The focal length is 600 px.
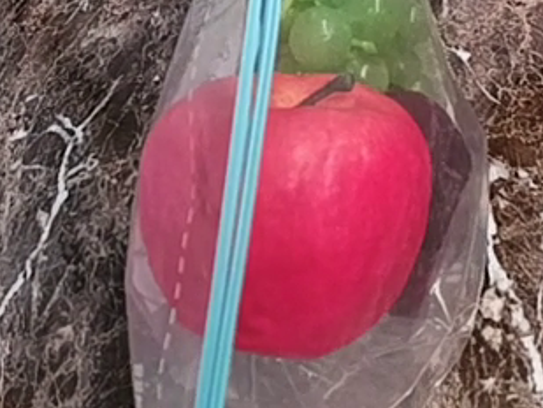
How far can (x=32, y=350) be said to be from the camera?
0.289 m

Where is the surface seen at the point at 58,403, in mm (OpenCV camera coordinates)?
(-102, 98, 271)

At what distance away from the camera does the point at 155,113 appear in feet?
1.101

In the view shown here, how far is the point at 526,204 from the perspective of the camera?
26.4cm

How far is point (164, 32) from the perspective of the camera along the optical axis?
0.380 meters

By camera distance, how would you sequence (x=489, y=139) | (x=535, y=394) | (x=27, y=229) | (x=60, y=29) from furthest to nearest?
1. (x=60, y=29)
2. (x=27, y=229)
3. (x=489, y=139)
4. (x=535, y=394)

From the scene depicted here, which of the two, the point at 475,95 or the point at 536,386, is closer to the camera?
the point at 536,386

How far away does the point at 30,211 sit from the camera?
1.097ft

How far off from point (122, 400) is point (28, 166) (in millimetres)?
167

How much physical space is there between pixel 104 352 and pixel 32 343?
0.045 meters

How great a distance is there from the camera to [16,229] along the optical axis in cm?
33.0

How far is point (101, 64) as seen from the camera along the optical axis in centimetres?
38.0

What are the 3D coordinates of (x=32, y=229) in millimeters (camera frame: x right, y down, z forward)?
(-137, 14, 327)

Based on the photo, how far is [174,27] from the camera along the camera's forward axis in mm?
378

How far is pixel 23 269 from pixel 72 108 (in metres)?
0.112

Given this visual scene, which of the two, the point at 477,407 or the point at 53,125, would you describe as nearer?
the point at 477,407

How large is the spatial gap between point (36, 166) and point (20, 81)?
8.5 centimetres
